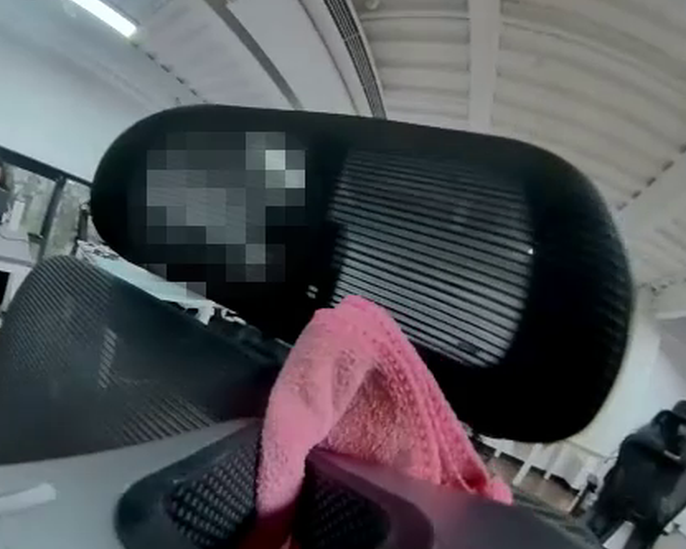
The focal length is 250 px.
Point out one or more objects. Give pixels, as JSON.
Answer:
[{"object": "headrest", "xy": [446, 264]}, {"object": "cloth", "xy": [355, 389]}]

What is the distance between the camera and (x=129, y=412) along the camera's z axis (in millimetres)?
88

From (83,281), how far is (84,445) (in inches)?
4.89

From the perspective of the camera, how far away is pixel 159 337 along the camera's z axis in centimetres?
11.7

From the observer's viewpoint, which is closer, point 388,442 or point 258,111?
point 388,442

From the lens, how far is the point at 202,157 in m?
0.146

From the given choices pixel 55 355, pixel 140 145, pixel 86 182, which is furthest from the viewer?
pixel 86 182

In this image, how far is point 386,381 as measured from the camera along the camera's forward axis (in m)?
0.100

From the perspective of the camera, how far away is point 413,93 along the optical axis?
1935mm

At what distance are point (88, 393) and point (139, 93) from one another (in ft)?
10.530

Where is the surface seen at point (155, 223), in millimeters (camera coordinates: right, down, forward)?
(-134, -42, 148)

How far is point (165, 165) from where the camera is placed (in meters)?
0.144

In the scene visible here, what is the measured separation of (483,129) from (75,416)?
2399 mm

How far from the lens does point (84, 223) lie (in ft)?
5.707

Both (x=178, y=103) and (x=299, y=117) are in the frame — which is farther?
(x=178, y=103)

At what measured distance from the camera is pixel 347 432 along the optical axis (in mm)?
94

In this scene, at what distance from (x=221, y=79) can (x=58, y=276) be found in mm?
3282

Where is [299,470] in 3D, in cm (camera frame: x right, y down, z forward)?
(-1.3, 7.5, 7.7)
